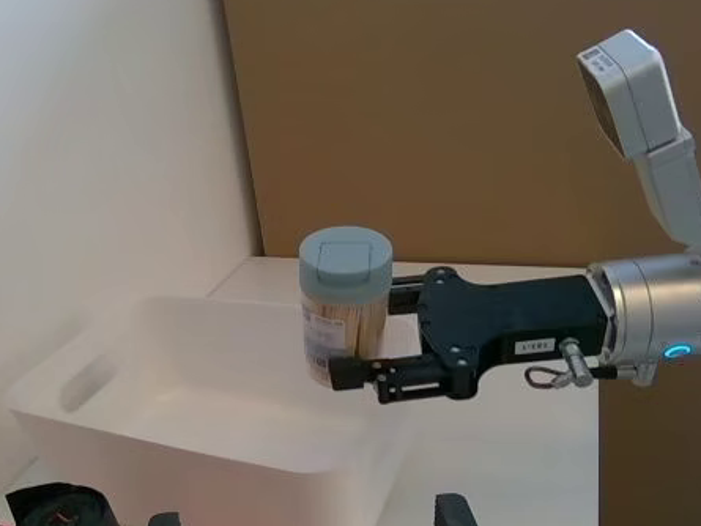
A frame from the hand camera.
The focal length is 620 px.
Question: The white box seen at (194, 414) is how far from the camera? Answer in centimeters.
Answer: 62.0 cm

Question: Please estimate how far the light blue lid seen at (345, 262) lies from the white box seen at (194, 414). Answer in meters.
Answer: 0.341 m

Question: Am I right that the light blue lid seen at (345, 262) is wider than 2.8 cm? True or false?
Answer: true

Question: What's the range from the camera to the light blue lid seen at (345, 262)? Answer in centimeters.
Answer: 32.7 cm

